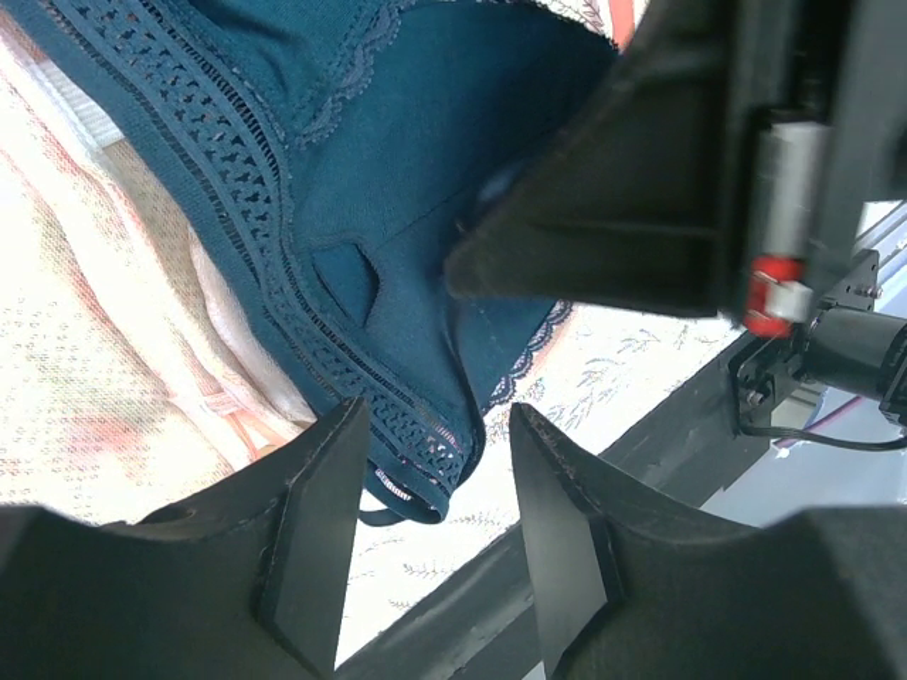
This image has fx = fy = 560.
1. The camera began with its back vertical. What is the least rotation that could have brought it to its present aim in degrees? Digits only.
52
